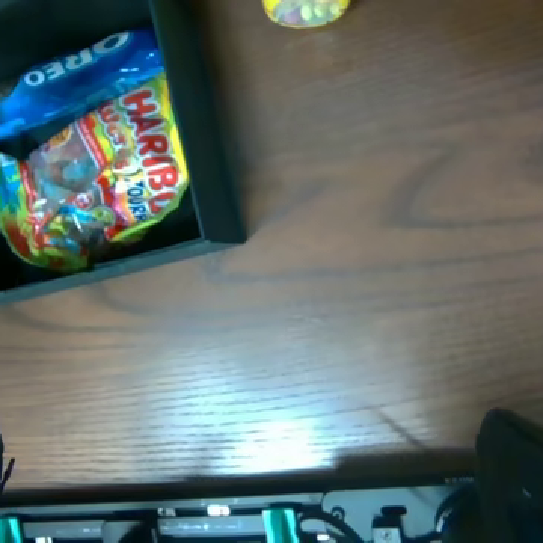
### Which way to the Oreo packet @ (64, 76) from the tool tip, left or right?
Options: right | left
left

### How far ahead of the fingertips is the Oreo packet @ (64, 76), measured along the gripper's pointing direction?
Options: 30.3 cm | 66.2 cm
30.3 cm

